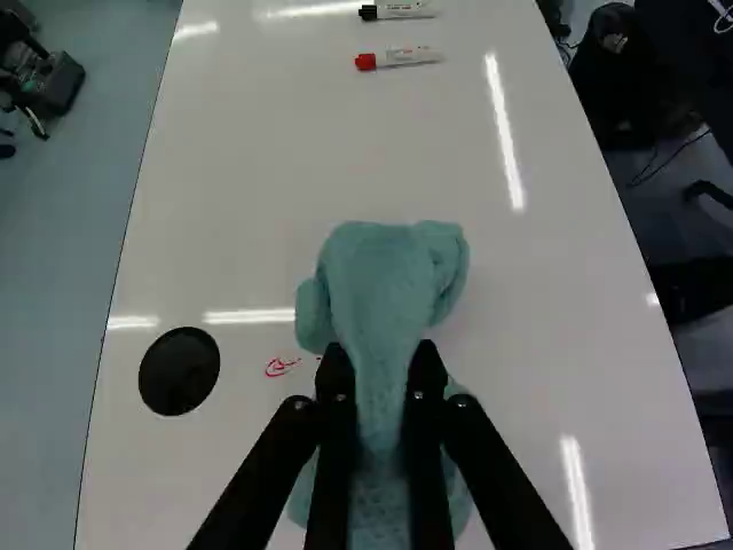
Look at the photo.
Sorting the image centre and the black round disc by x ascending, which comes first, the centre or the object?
the object
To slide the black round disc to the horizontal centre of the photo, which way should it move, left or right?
right
